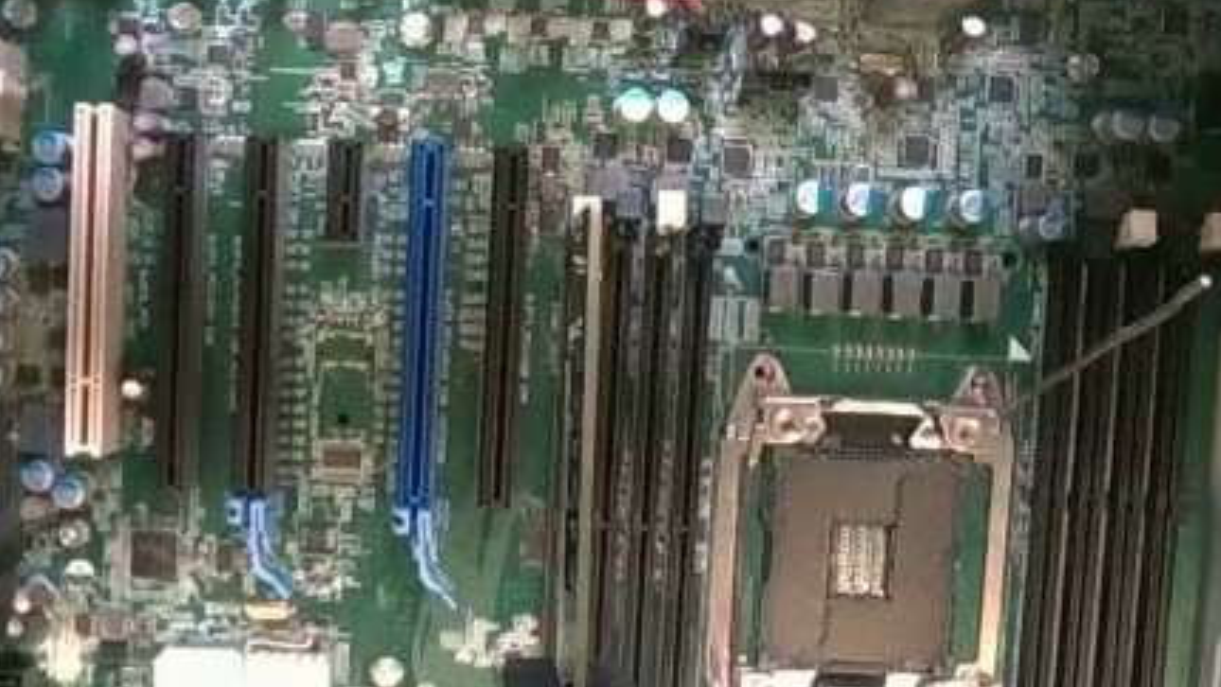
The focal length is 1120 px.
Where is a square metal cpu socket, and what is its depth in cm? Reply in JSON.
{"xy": [861, 520], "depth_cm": 28.6}
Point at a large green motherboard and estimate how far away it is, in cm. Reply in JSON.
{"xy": [824, 188], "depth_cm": 27.5}
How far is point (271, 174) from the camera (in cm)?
27.0
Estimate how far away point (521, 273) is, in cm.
27.7
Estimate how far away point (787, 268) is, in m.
0.278
